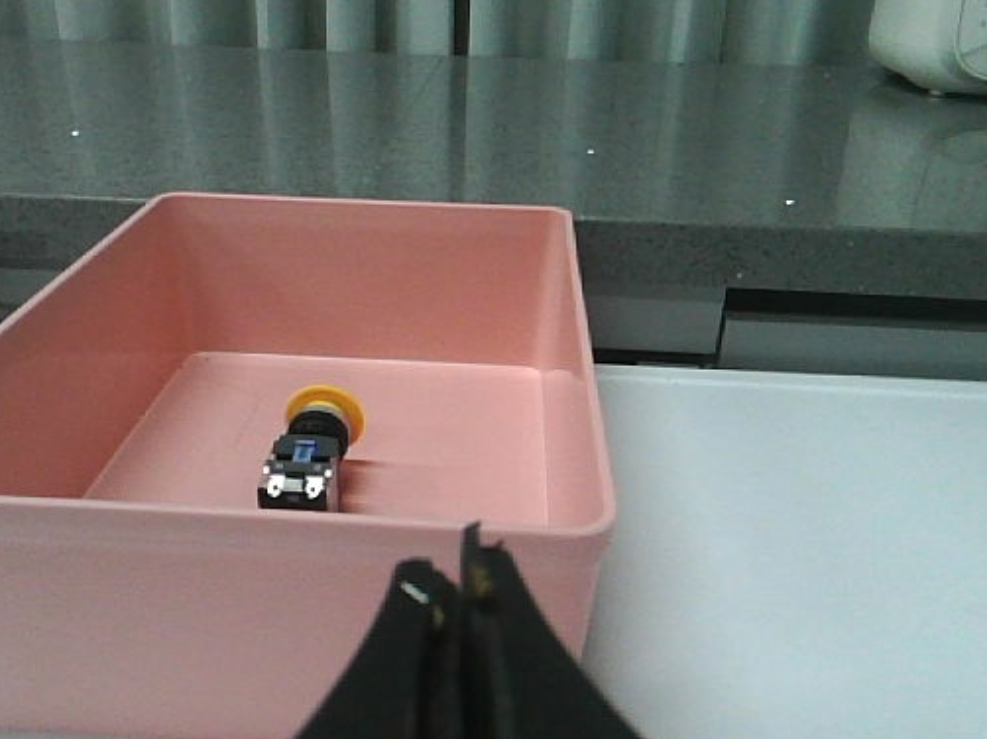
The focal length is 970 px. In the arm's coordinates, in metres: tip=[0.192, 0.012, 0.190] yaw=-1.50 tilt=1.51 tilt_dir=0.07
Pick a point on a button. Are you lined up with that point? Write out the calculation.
Button: at (311, 445)
Going straight down, the gripper lands: below the picture
Offset right in the picture ≈ -0.062 m
Offset up in the picture ≈ 0.281 m
Picture right, in the arm's axes = (cos(yaw), sin(yaw)) = (cos(-1.50), sin(-1.50)) = (0.071, -0.997)
Picture up, in the arm's axes = (-sin(yaw), cos(yaw)) = (0.997, 0.071)
Move = offset right * picture right + offset up * picture up = -0.062 * (0.071, -0.997) + 0.281 * (0.997, 0.071) = (0.276, 0.082) m
Target = tip + move = (0.192, 0.012) + (0.276, 0.082) = (0.468, 0.094) m
Length of the move = sqrt(0.276^2 + 0.082^2) = 0.288 m
Lined up (within 0.02 m)? 0.288 >= 0.02, so no
